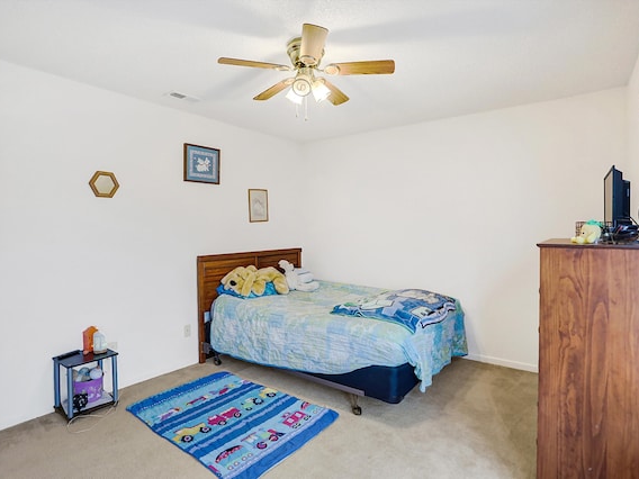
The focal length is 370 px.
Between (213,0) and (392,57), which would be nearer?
(213,0)

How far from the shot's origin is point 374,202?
428cm

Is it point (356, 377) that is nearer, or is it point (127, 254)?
point (356, 377)

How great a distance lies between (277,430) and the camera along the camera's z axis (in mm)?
2381

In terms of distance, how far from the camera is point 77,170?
9.13ft

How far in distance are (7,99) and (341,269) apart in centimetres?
347

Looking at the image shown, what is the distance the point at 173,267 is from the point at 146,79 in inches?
64.1

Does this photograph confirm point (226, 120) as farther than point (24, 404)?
Yes

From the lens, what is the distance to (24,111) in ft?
8.26

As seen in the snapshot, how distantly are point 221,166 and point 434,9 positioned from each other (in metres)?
2.59

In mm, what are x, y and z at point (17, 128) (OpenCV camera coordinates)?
(-2082, -763, 2489)

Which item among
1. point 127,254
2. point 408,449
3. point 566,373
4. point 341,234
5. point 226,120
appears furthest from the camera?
point 341,234

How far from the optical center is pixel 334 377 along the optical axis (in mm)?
2727

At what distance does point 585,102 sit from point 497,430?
2683 millimetres

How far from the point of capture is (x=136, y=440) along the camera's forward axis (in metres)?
2.28

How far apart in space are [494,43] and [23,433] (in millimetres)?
3862

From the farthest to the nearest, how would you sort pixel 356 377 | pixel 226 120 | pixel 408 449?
pixel 226 120 > pixel 356 377 > pixel 408 449

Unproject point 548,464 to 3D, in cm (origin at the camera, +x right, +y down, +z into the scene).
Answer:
(107, 106, 173)

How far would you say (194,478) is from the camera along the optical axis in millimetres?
1943

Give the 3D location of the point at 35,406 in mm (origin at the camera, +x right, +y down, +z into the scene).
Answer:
(-2011, 1182, 2558)

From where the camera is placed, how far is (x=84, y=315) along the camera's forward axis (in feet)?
9.25

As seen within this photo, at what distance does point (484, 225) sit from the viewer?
3571mm

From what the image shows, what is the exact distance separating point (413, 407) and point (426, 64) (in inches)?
96.0
